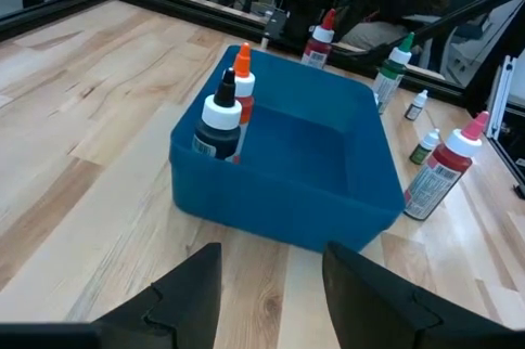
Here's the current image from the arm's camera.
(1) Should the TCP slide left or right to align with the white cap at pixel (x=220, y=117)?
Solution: Left.
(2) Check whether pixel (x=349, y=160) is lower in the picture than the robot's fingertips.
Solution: No.
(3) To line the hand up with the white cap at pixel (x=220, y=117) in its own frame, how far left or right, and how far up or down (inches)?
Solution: 1.0 inches to the left, 1.0 inches up.
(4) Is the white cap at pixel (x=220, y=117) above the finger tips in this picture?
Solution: Yes.
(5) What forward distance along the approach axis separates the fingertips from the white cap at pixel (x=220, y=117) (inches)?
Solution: 6.1 inches.
